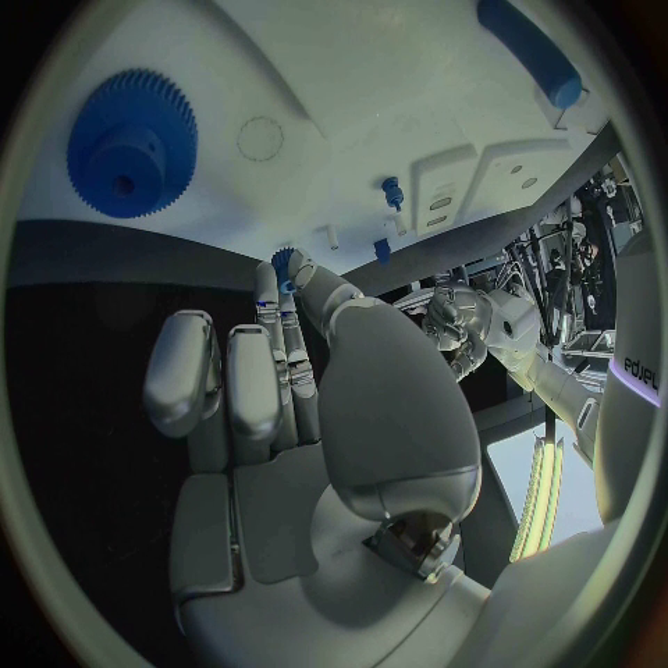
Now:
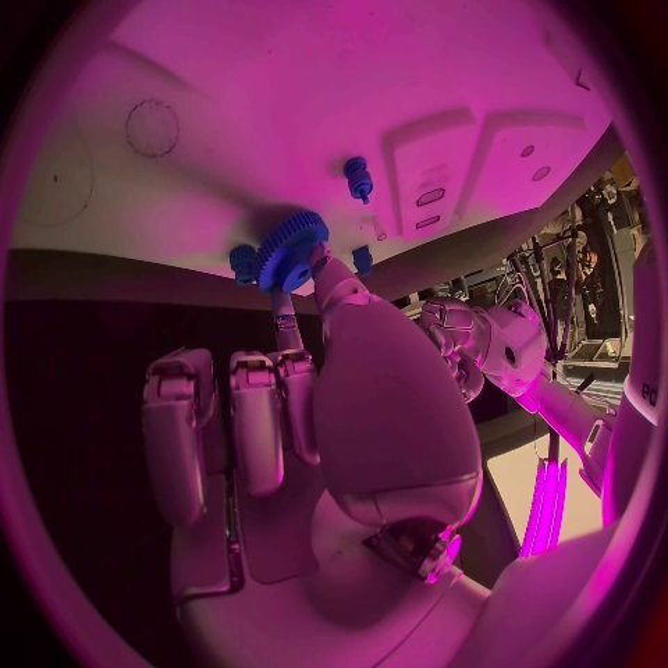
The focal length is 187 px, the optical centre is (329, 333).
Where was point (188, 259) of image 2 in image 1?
[246, 245]
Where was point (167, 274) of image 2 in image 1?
[220, 258]
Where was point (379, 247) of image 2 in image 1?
[398, 239]
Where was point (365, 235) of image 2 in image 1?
[387, 231]
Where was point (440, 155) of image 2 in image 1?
[450, 176]
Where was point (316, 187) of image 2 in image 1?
[360, 195]
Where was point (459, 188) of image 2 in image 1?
[462, 196]
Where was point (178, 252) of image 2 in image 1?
[240, 238]
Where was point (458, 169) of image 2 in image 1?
[462, 184]
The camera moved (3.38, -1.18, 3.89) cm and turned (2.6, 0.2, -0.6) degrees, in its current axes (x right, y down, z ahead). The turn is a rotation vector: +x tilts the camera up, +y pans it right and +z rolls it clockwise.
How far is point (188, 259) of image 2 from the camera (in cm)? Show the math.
Match in image 1: (246, 245)
Lens distortion: too large to triangulate
Depth by eye ≈ 11.6 cm
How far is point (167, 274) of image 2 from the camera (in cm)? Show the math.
Match in image 1: (220, 258)
Lens distortion: too large to triangulate
Depth by eye ≈ 12.5 cm
